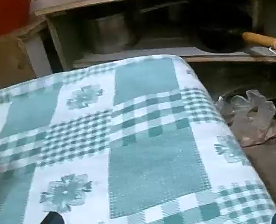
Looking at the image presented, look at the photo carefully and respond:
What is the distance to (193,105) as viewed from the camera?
0.28m

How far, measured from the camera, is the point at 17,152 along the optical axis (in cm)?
27.9

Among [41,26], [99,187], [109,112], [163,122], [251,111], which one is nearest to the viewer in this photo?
[99,187]

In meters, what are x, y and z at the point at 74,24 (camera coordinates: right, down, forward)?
(-0.201, -0.275, 0.778)

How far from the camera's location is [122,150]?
0.24 metres

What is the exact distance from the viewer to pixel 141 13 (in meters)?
0.82

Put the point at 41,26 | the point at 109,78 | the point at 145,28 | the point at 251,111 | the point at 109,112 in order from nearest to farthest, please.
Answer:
the point at 109,112
the point at 109,78
the point at 41,26
the point at 251,111
the point at 145,28

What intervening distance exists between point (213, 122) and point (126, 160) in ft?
0.30

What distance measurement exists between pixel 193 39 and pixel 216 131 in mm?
579

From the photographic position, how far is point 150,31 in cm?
87.9

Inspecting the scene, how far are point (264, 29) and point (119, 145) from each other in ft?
2.16

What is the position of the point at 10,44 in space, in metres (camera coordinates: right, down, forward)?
(-0.325, -0.175, 0.605)

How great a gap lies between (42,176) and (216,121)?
0.595 feet

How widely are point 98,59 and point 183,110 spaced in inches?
22.13

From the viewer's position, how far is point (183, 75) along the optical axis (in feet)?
1.11

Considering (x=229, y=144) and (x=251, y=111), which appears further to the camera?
(x=251, y=111)

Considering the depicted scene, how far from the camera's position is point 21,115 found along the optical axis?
0.34m

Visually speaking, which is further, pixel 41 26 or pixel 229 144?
pixel 41 26

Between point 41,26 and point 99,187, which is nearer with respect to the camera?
point 99,187

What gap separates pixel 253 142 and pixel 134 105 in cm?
68.7

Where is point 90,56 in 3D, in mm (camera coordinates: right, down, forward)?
(-152, -178, 818)

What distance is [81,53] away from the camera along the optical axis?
0.82m

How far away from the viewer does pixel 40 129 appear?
0.31 metres
